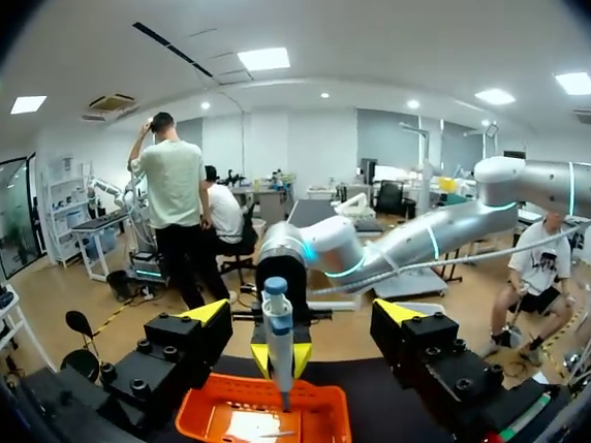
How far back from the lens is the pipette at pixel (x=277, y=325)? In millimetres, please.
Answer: 160 mm.
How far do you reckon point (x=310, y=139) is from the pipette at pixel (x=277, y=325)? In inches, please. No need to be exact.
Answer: 195 in.
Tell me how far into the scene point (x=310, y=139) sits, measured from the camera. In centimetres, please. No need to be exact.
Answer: 471 cm.
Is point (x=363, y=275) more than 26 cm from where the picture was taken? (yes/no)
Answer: Yes.
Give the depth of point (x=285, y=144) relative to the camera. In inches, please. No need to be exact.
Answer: 182 in.
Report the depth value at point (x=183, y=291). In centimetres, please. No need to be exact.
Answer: 146 cm.
